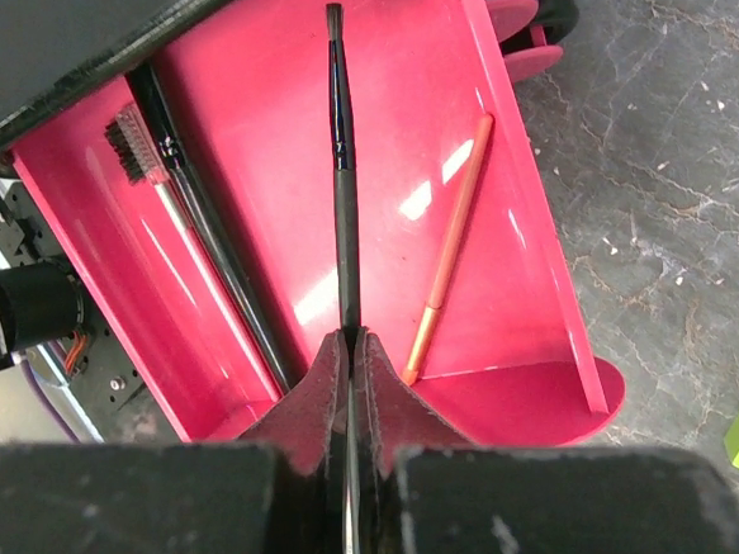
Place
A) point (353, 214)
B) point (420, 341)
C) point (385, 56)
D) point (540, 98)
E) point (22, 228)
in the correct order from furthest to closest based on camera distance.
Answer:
1. point (22, 228)
2. point (540, 98)
3. point (420, 341)
4. point (385, 56)
5. point (353, 214)

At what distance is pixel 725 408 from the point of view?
25.8cm

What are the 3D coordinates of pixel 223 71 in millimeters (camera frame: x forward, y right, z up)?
(184, -49, 69)

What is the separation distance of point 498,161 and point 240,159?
91 mm

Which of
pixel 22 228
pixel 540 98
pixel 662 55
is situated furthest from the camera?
pixel 22 228

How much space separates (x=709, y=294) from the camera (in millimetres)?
252

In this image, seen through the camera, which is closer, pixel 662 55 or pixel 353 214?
pixel 353 214

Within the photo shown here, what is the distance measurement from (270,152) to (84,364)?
0.342 meters

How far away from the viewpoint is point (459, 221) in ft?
0.578

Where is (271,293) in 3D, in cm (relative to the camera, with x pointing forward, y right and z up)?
(21.7, -3.9, -0.7)

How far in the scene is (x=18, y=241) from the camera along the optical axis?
0.446m

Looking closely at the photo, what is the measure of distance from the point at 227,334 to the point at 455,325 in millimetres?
101

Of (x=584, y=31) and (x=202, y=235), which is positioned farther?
(x=584, y=31)

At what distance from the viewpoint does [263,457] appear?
0.034 meters

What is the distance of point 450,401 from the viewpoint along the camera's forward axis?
0.631ft

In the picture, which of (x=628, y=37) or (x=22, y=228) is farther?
(x=22, y=228)

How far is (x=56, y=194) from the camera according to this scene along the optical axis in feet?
0.661

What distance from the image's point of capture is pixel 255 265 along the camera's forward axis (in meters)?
0.212

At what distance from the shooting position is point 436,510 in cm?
3.2

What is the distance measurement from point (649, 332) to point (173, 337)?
8.74 inches

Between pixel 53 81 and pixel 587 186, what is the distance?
22.5 cm

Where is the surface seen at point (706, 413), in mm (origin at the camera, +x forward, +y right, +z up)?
(262, 161, -65)
